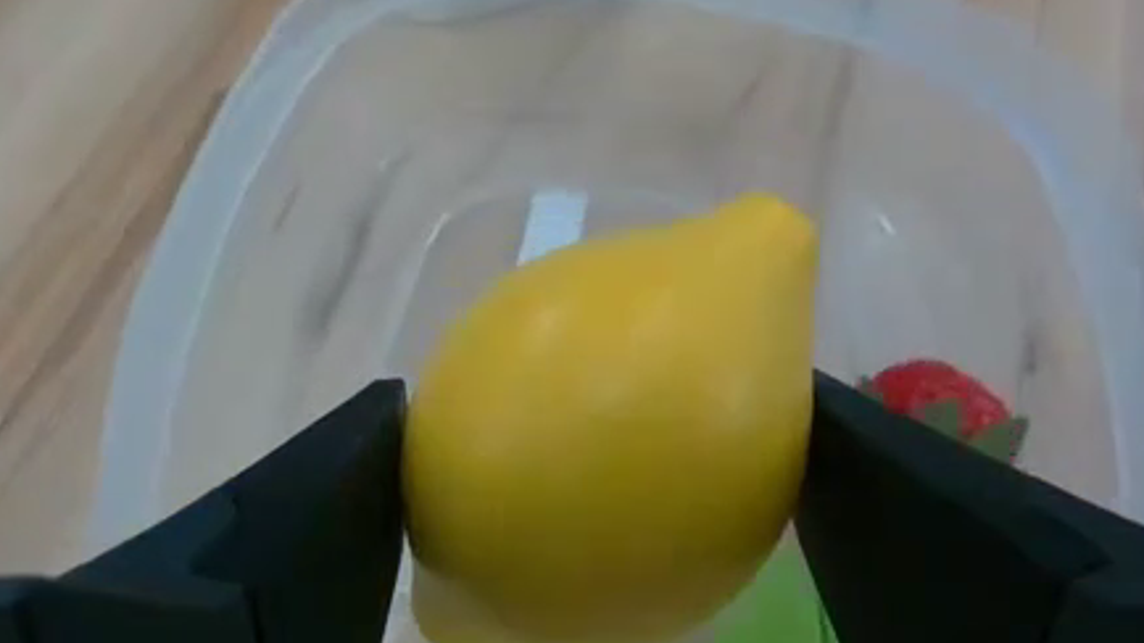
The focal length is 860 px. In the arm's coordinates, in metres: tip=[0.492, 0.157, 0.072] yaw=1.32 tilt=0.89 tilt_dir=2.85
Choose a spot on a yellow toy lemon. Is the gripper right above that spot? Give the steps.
Yellow toy lemon: at (615, 422)
Going straight down, the gripper lands at: (590, 413)
Error right in the image ≈ -0.001 m
Error up in the image ≈ -0.012 m
Image right, in the arm's axes = (cos(yaw), sin(yaw)) = (cos(1.32), sin(1.32)) = (0.248, 0.969)
Image up, in the arm's axes = (-sin(yaw), cos(yaw)) = (-0.969, 0.248)
Move = error right × image right + error up × image up = -0.001 × (0.248, 0.969) + (-0.012) × (-0.969, 0.248) = (0.011, -0.004) m
Target = tip + move = (0.492, 0.157) + (0.011, -0.004) = (0.503, 0.153) m
Length of the move = √(0.011² + (-0.004)²) = 0.012 m
Lined up (within 0.02 m)? 0.012 < 0.02, so yes
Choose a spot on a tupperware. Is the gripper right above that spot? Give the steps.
Tupperware: at (1097, 283)
Going straight down, the gripper lands at: (590, 413)
Error right in the image ≈ 0.099 m
Error up in the image ≈ 0.037 m
Image right, in the arm's axes = (cos(yaw), sin(yaw)) = (cos(1.32), sin(1.32)) = (0.248, 0.969)
Image up, in the arm's axes = (-sin(yaw), cos(yaw)) = (-0.969, 0.248)
Move = error right × image right + error up × image up = 0.099 × (0.248, 0.969) + 0.037 × (-0.969, 0.248) = (-0.011, 0.105) m
Target = tip + move = (0.492, 0.157) + (-0.011, 0.105) = (0.481, 0.262) m
Length of the move = √((-0.011)² + 0.105²) = 0.106 m
Lined up (within 0.02 m)? 0.106 ≥ 0.02, so no
